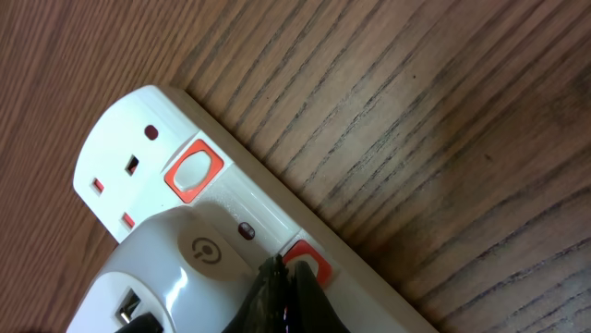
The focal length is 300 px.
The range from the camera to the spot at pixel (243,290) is 8.5 cm.
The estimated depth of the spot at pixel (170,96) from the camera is 12.5 cm.
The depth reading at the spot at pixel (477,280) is 10.4 cm.
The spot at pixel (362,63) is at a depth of 10.9 cm.
